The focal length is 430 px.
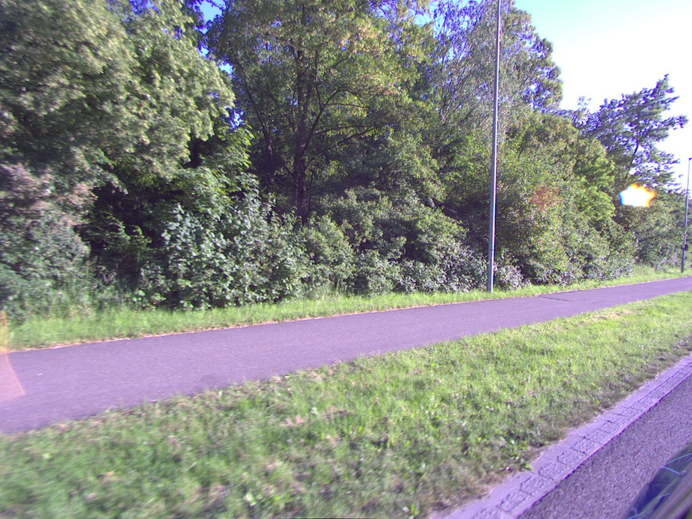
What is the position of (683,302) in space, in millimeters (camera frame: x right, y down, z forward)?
(11179, 1386, 14679)

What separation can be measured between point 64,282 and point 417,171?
380 inches

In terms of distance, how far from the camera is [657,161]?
40.6 meters

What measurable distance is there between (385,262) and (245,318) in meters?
5.36

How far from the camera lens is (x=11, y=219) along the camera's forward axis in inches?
276

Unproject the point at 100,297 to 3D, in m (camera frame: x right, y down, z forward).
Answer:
(-4.48, 0.67, 7.66)

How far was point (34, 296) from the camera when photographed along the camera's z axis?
6.62 m

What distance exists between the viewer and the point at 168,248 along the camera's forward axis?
28.0ft

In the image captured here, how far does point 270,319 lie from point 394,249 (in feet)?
17.7

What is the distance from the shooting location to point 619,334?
8.74 m

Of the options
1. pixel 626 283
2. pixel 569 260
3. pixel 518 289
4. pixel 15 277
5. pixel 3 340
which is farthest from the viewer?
pixel 626 283

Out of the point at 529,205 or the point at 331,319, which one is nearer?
the point at 331,319

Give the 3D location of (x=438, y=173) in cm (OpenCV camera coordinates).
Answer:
(337, -304, 1576)

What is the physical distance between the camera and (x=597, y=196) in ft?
88.1

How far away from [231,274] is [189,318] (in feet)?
5.52

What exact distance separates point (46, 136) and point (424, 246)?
9.91 meters

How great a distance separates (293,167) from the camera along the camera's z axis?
63.2ft

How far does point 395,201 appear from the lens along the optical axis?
15055 millimetres

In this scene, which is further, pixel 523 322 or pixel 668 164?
pixel 668 164

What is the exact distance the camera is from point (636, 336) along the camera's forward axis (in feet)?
27.8

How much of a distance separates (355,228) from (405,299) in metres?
3.04

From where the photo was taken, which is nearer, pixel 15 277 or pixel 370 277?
pixel 15 277

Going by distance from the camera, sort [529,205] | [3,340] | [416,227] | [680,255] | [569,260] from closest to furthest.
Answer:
1. [3,340]
2. [416,227]
3. [529,205]
4. [569,260]
5. [680,255]
